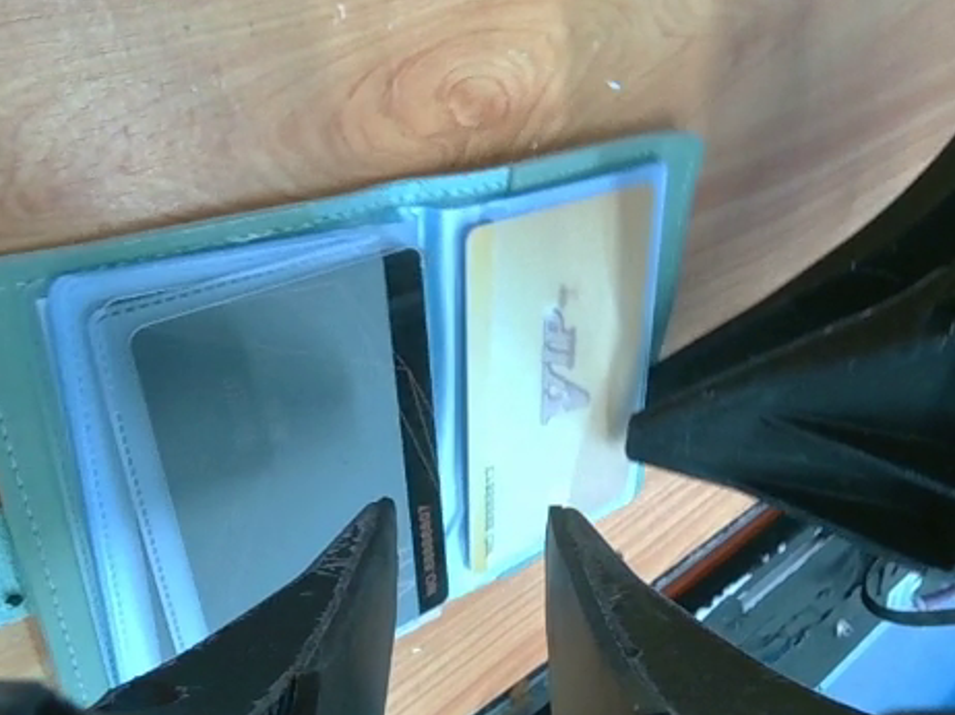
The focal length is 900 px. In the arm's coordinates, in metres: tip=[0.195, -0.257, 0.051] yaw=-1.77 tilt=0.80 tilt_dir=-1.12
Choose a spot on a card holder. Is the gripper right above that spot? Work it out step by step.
Card holder: at (234, 379)
Where the gripper would land: (352, 445)
Error right in the picture ~ -0.022 m
Error up in the picture ~ 0.019 m
Picture right, in the arm's axes = (cos(yaw), sin(yaw)) = (cos(-1.77), sin(-1.77)) = (-0.198, -0.980)
Picture up, in the arm's axes = (-sin(yaw), cos(yaw)) = (0.980, -0.198)
Move = error right * picture right + error up * picture up = -0.022 * (-0.198, -0.980) + 0.019 * (0.980, -0.198) = (0.023, 0.018) m
New position = tip + move = (0.195, -0.257) + (0.023, 0.018) = (0.218, -0.239) m
Length of the move = sqrt(0.023**2 + 0.018**2) = 0.029 m
Lined up (within 0.02 m)? 0.029 >= 0.02, so no
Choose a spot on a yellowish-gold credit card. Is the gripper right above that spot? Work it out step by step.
Yellowish-gold credit card: at (557, 261)
Where the gripper would land: (352, 445)
Error right in the picture ~ 0.052 m
Error up in the picture ~ 0.029 m
Picture right, in the arm's axes = (cos(yaw), sin(yaw)) = (cos(-1.77), sin(-1.77)) = (-0.198, -0.980)
Picture up, in the arm's axes = (-sin(yaw), cos(yaw)) = (0.980, -0.198)
Move = error right * picture right + error up * picture up = 0.052 * (-0.198, -0.980) + 0.029 * (0.980, -0.198) = (0.018, -0.057) m
New position = tip + move = (0.195, -0.257) + (0.018, -0.057) = (0.213, -0.314) m
Length of the move = sqrt(0.018**2 + (-0.057)**2) = 0.060 m
Lined up (within 0.02 m)? 0.060 >= 0.02, so no
